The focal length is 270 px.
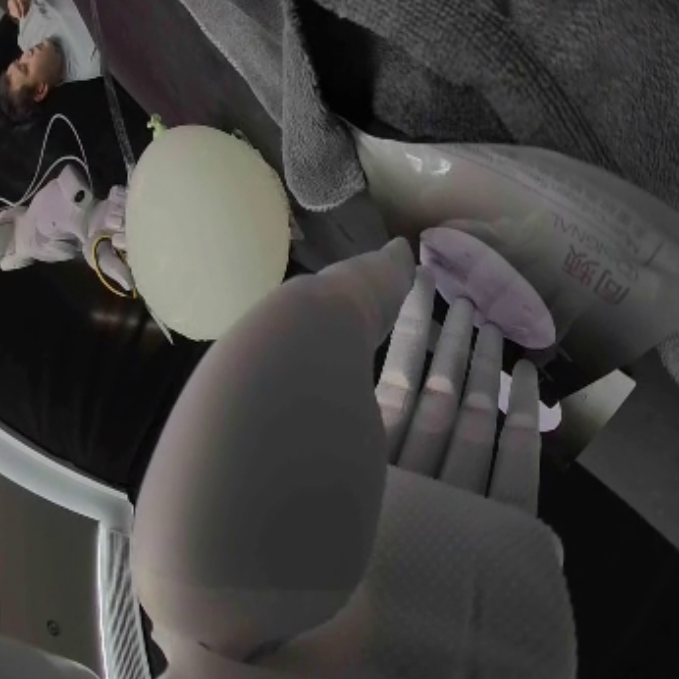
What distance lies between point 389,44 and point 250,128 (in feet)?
0.56

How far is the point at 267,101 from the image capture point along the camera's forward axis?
0.444 ft

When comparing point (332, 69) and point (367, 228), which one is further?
point (367, 228)

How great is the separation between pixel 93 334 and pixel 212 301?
50.05 inches

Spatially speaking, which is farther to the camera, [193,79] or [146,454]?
[146,454]

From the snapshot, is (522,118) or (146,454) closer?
(522,118)

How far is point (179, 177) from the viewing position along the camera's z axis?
0.577 ft

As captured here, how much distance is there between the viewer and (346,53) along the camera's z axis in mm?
78

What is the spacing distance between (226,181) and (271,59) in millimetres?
106

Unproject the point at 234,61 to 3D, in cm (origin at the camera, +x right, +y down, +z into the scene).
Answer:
(-6.3, -13.4, 11.9)

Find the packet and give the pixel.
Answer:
(548, 224)

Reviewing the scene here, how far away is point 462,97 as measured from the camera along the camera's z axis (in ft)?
0.21

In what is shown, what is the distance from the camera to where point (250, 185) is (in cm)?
20.3

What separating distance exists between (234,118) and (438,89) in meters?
0.20

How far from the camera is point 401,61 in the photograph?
0.225ft

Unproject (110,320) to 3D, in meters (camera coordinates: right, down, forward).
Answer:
(-1.077, -0.065, 0.978)

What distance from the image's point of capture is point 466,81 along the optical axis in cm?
6.0

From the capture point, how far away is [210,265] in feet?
0.66
